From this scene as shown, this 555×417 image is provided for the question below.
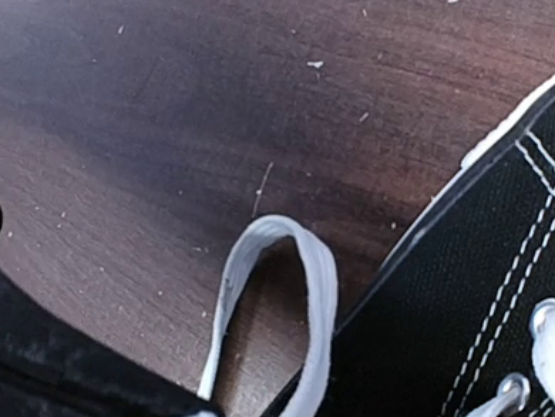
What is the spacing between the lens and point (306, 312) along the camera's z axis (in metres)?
0.135

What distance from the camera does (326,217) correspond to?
138 millimetres

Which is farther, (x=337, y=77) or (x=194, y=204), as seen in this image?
(x=194, y=204)

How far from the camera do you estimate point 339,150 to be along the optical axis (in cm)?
14.1

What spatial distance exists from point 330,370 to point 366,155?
63mm

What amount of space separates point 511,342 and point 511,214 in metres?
0.024

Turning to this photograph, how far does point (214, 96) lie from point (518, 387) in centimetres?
13.9

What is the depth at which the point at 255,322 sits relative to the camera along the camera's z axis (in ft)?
0.474

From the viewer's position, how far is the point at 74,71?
238 mm

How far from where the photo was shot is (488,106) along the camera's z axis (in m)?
0.118

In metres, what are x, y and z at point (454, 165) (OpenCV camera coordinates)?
(0.046, -0.012, 0.121)

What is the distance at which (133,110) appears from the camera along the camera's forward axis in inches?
7.85

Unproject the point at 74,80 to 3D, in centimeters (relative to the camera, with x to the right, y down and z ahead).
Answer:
(-10.7, -6.9, 23.6)

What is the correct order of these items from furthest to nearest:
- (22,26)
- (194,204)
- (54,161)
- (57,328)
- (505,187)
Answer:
(22,26) > (54,161) > (194,204) > (505,187) > (57,328)

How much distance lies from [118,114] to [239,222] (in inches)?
3.55

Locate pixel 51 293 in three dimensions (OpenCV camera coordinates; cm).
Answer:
(-10.7, 3.8, 20.9)

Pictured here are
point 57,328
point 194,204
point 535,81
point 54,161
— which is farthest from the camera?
point 54,161

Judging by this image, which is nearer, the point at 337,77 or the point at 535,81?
the point at 535,81

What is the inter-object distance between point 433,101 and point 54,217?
180 mm

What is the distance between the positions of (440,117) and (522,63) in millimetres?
28

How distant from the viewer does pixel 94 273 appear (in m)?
0.192

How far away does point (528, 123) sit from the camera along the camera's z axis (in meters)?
0.085

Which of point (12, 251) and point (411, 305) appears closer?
point (411, 305)
